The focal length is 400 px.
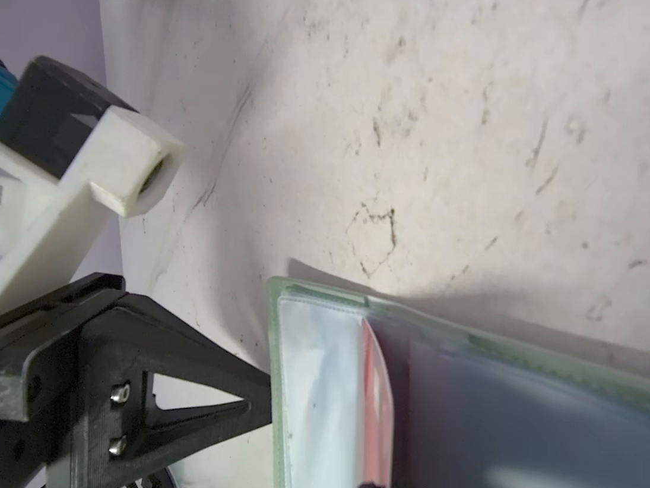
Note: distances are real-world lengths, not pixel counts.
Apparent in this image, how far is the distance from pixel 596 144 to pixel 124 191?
5.59 inches

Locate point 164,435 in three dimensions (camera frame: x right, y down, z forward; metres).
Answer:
(-0.066, 0.076, 0.175)

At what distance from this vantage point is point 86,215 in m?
0.164

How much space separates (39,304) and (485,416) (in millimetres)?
168

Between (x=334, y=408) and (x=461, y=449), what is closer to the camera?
(x=461, y=449)

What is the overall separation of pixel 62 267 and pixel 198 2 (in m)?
0.157

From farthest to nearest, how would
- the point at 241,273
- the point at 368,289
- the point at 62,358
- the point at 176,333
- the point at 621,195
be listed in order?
1. the point at 241,273
2. the point at 176,333
3. the point at 62,358
4. the point at 368,289
5. the point at 621,195

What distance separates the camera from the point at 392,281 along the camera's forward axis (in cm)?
12.0

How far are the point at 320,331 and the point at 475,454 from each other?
72 millimetres

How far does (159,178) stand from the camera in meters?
0.160

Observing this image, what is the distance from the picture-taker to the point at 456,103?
0.316ft

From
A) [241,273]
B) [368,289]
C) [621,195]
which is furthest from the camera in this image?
[241,273]

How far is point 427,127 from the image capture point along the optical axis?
0.344 feet

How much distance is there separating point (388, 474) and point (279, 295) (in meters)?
0.085

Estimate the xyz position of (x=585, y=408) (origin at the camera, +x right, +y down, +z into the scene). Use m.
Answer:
(0.051, 0.030, 0.070)

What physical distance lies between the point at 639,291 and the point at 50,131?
0.179 m

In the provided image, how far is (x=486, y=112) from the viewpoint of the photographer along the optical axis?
89mm

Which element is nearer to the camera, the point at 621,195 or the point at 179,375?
the point at 621,195

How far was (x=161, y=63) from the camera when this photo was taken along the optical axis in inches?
13.14

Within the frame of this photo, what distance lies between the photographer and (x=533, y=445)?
0.259 ft

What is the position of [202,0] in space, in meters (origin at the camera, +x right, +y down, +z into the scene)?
(-0.064, -0.124, 0.244)

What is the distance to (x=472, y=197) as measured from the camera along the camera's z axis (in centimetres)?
9.3

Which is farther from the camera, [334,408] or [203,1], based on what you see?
[203,1]
